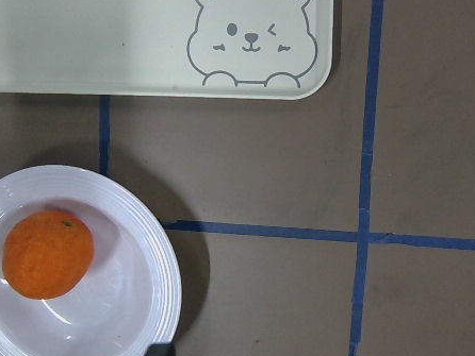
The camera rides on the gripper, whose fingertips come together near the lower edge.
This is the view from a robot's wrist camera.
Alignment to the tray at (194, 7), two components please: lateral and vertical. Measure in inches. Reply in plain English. The lateral and vertical move bringing the gripper in line with the tray at (194, 7) is 3.7 inches to the left and 6.8 inches up.
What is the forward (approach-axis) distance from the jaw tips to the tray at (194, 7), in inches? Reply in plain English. The forward offset of the tray at (194, 7) from the gripper's fingertips along the approach axis is 11.6 inches.
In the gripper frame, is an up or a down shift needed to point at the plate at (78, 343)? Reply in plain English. For pointing at the plate at (78, 343), the required vertical shift in the tool frame is down.
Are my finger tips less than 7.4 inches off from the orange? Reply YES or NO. NO
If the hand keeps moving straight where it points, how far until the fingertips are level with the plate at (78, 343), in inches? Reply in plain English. In the pointing direction, the distance still to close between the jaws and the plate at (78, 343) is 11.9 inches.
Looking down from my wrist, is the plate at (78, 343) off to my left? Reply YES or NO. YES
